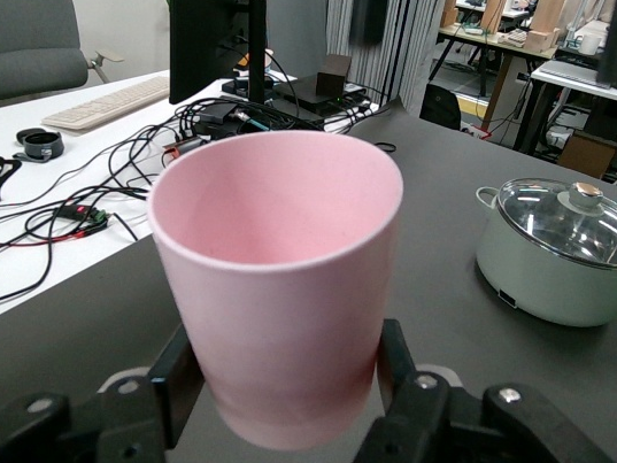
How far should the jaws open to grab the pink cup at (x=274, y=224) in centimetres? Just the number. 5.5
